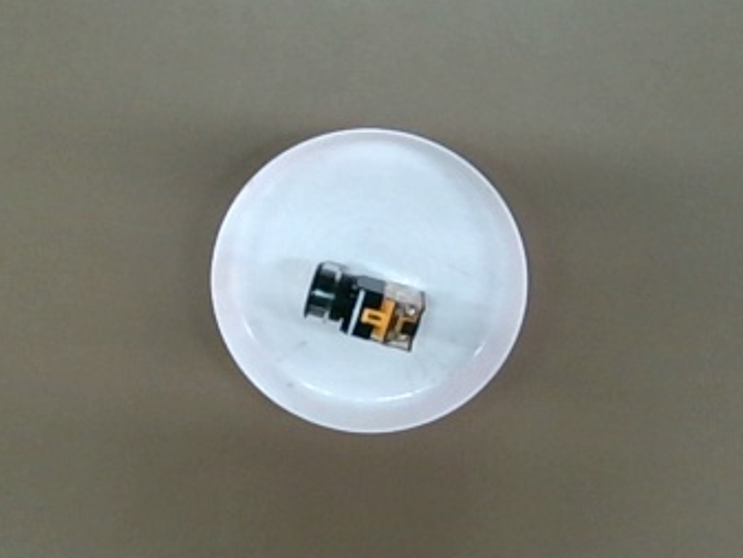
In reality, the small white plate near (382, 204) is 0.185 m wide.
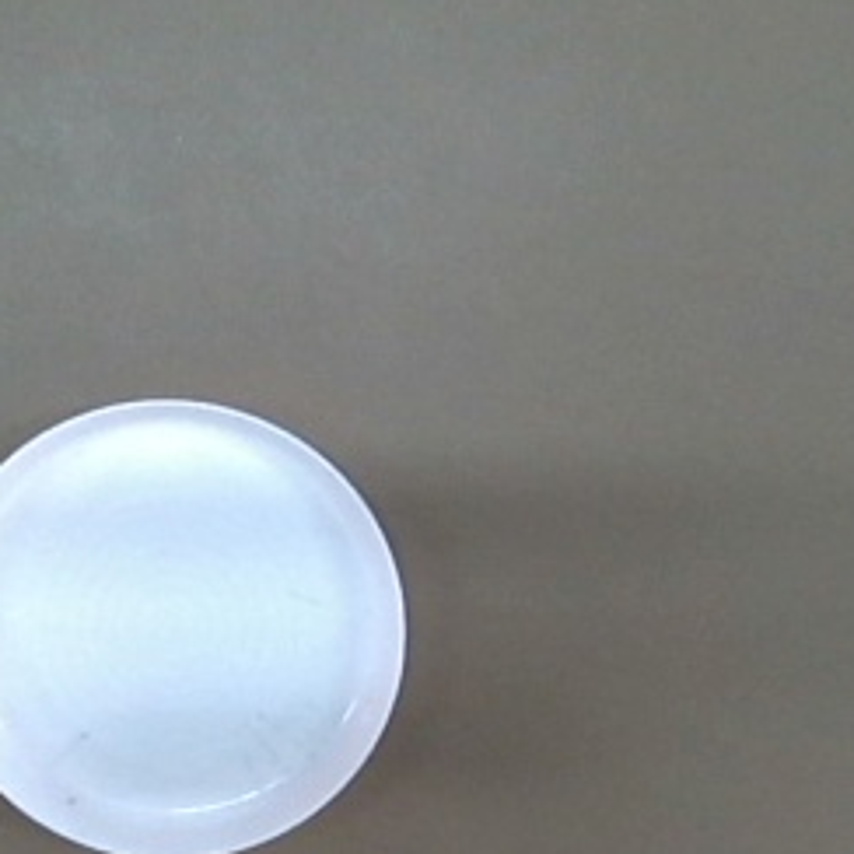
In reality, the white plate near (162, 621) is 0.184 m wide.
